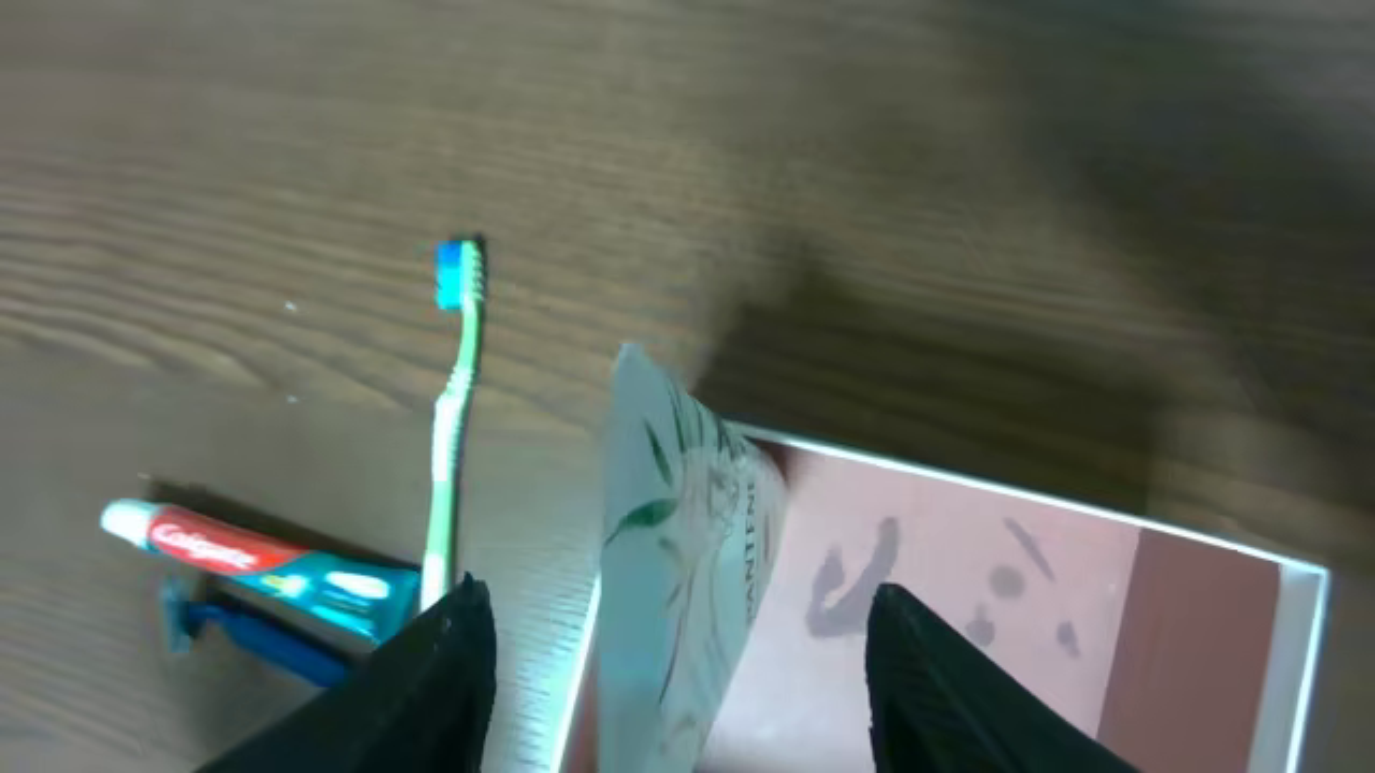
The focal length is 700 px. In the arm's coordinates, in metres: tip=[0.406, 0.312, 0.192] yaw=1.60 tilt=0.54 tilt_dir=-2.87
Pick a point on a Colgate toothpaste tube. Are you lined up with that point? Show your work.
Colgate toothpaste tube: at (355, 593)
Going straight down, the gripper lands at: (752, 511)
Gap right in the picture ~ -0.170 m
Gap up in the picture ~ -0.038 m
Picture right, in the arm's axes = (cos(yaw), sin(yaw)) = (cos(1.60), sin(1.60)) = (-0.029, 1.000)
Picture up, in the arm's axes = (-sin(yaw), cos(yaw)) = (-1.000, -0.029)
Move = gap right * picture right + gap up * picture up = -0.170 * (-0.029, 1.000) + (-0.038) * (-1.000, -0.029) = (0.043, -0.169) m
New position = tip + move = (0.406, 0.312) + (0.043, -0.169) = (0.449, 0.143) m
Distance to move = sqrt(0.043**2 + (-0.169)**2) = 0.174 m
Lined up (within 0.02 m)? 0.174 >= 0.02, so no
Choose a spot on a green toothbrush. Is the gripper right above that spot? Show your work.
Green toothbrush: at (460, 258)
Going straight down, the gripper lands at: (752, 511)
Gap right in the picture ~ -0.126 m
Gap up in the picture ~ 0.109 m
Picture right, in the arm's axes = (cos(yaw), sin(yaw)) = (cos(1.60), sin(1.60)) = (-0.029, 1.000)
Picture up, in the arm's axes = (-sin(yaw), cos(yaw)) = (-1.000, -0.029)
Move = gap right * picture right + gap up * picture up = -0.126 * (-0.029, 1.000) + 0.109 * (-1.000, -0.029) = (-0.105, -0.129) m
New position = tip + move = (0.406, 0.312) + (-0.105, -0.129) = (0.301, 0.183) m
Distance to move = sqrt((-0.105)**2 + (-0.129)**2) = 0.166 m
Lined up (within 0.02 m)? 0.166 >= 0.02, so no
